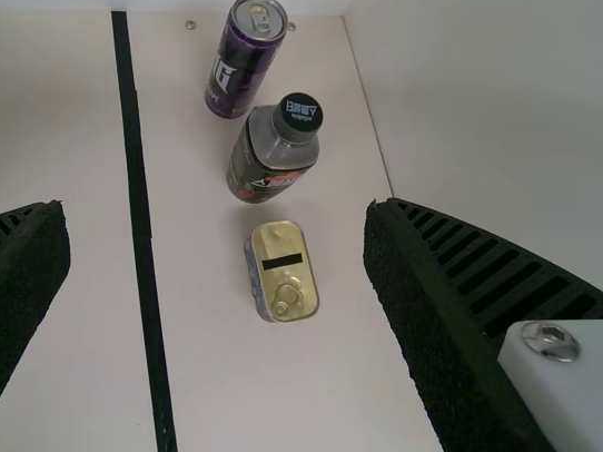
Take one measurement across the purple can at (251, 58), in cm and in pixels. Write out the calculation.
Real span ≈ 5.4 cm
Edge pixels: (218, 48), (270, 64)
Apparent span = √((270 − 218)² + (64 − 48)²) = 54 px
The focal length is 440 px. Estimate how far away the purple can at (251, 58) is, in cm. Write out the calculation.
Distance from the camera = focal length × real span ÷ apparent span = 440 × 5.4 ÷ 54 = 44.0 cm
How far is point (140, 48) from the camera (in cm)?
53.8
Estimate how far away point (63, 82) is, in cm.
49.9
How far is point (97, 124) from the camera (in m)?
0.492
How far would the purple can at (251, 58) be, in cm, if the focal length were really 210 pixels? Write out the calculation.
Distance from the camera = focal length × real span ÷ apparent span = 210 × 5.4 ÷ 54 = 21.0 cm
